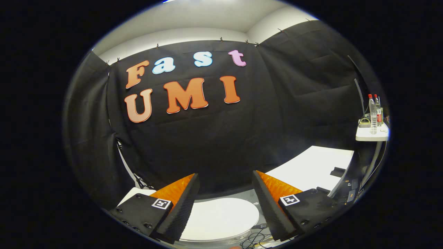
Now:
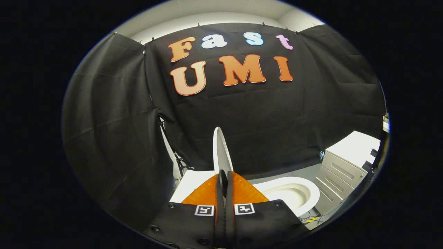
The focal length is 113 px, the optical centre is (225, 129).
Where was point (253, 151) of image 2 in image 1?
[203, 174]
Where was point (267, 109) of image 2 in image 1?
[210, 133]
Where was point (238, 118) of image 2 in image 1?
[182, 143]
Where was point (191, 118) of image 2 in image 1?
[142, 142]
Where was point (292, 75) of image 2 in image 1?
[239, 95]
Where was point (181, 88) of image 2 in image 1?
[132, 115]
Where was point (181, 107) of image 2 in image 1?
[134, 133]
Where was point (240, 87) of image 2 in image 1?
[183, 113]
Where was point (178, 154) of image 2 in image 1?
[137, 174]
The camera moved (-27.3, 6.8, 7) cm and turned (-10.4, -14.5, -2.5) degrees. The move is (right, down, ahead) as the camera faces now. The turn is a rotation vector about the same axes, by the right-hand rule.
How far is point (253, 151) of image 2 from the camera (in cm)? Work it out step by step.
Match in image 1: (203, 174)
Lens distortion: too large to triangulate
Estimated depth ≈ 123.8 cm
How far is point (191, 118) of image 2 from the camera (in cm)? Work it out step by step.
Match in image 1: (142, 142)
Lens distortion: too large to triangulate
Estimated depth ≈ 112.3 cm
